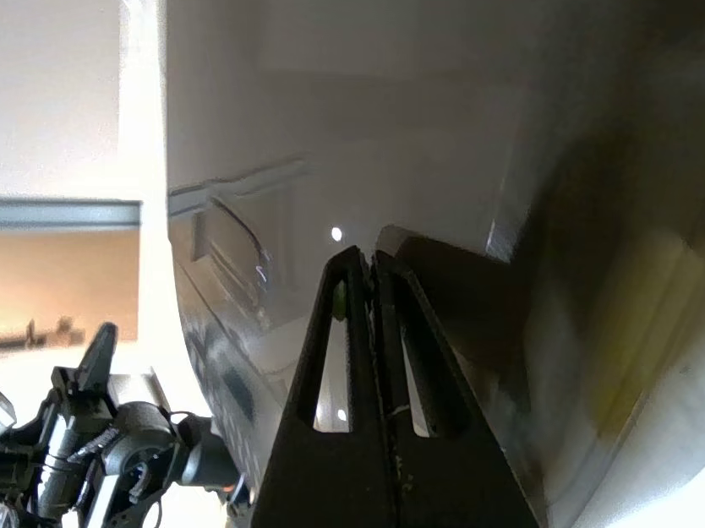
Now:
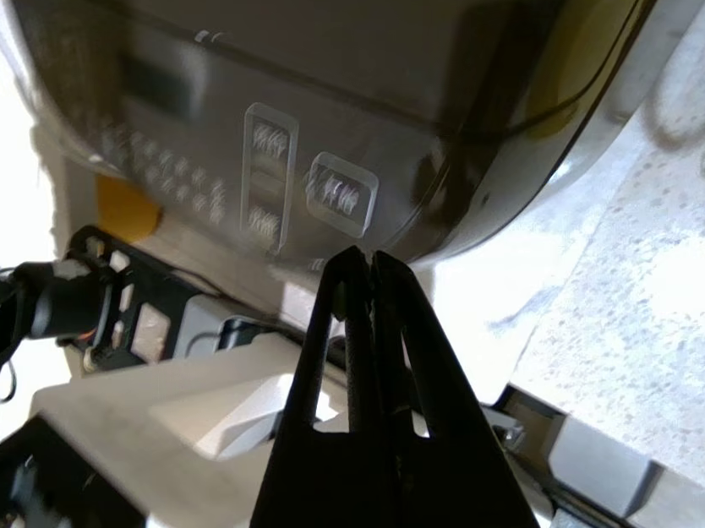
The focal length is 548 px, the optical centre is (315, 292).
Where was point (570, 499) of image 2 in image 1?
out of view
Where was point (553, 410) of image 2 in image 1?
out of view
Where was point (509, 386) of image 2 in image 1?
out of view
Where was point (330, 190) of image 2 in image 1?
out of view
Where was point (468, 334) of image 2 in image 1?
out of view
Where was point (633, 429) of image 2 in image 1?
out of view
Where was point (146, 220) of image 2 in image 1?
hidden
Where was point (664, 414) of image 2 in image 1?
out of view
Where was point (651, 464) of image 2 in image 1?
out of view
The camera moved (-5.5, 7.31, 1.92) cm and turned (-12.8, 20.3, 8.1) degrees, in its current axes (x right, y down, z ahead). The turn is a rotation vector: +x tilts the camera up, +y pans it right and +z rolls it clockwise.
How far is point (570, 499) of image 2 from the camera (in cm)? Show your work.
Match in image 1: out of view, so can't triangulate
Depth by eye ~ 33.2 cm
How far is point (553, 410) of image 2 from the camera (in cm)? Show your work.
Match in image 1: out of view, so can't triangulate
Depth by eye ~ 34.4 cm
